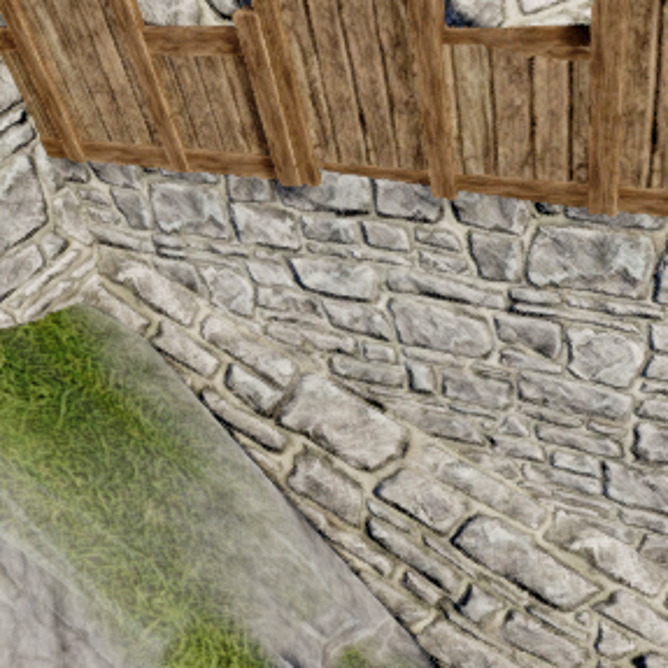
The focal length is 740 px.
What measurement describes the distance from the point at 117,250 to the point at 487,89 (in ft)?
12.4

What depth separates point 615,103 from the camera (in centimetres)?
356

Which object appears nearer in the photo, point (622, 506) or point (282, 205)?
point (282, 205)

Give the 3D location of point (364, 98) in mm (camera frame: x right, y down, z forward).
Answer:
(190, -1370, 4299)

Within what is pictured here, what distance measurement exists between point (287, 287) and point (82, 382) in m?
1.78

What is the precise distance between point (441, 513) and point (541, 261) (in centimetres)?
274

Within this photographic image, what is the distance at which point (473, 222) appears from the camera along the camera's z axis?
452 centimetres

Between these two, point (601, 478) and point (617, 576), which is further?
point (617, 576)

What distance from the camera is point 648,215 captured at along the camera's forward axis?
392 cm

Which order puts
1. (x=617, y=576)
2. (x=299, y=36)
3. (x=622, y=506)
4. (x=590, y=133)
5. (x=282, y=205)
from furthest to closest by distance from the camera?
1. (x=617, y=576)
2. (x=622, y=506)
3. (x=282, y=205)
4. (x=299, y=36)
5. (x=590, y=133)

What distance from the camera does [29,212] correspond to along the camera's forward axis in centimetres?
600

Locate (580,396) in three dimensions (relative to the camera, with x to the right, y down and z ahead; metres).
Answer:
(1.72, 0.43, 5.05)

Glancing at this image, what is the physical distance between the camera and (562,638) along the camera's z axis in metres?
6.51

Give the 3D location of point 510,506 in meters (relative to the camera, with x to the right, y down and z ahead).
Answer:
(1.48, 1.42, 6.08)

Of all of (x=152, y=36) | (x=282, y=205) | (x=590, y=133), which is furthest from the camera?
(x=282, y=205)

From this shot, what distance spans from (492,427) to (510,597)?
1767 mm

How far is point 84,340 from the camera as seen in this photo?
20.7 ft

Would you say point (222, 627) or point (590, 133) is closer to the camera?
point (590, 133)

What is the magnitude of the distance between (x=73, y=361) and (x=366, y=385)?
234cm

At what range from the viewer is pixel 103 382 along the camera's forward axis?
6.11 metres

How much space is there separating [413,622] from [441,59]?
553 centimetres

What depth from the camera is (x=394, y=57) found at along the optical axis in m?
4.03

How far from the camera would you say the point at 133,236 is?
20.6 ft
